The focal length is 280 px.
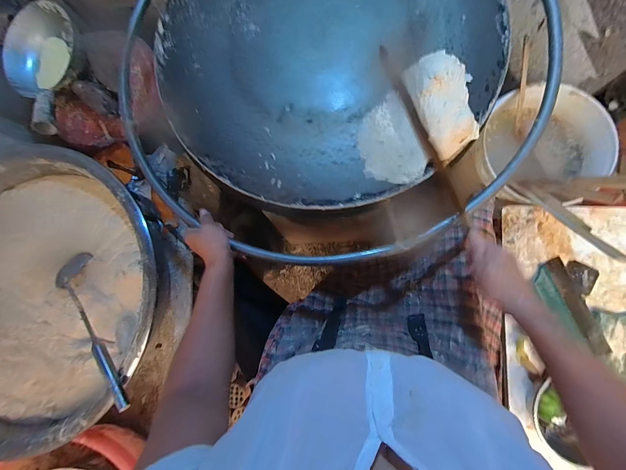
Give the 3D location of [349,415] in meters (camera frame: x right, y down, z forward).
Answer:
(0.032, 0.162, 0.247)

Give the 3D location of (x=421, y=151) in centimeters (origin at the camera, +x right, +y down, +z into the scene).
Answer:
(18.3, -14.1, 46.3)

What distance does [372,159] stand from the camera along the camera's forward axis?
473 mm

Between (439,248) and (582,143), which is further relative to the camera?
(582,143)

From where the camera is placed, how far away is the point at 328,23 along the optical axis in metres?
0.516

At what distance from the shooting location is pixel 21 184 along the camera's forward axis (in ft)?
2.219

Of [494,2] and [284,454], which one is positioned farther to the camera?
[494,2]

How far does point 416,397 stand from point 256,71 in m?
0.561

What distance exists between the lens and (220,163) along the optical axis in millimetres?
500

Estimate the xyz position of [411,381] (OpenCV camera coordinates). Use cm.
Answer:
(9.6, 14.4, 27.1)

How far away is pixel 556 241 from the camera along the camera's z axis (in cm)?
59.7

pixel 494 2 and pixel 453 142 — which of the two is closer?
pixel 453 142

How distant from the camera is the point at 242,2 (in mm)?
533

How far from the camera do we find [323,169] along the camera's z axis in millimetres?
478

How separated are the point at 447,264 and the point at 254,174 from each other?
0.403m

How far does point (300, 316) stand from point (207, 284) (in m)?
0.239

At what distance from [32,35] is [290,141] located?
0.772 meters

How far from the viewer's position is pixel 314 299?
65.1 cm

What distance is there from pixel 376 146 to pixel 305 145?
0.406ft

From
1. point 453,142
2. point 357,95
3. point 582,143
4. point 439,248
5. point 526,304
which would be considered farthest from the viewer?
point 582,143

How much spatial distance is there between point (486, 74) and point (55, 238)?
99.5cm

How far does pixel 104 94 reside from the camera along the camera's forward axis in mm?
667

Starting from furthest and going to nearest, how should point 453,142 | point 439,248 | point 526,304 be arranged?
point 439,248, point 453,142, point 526,304
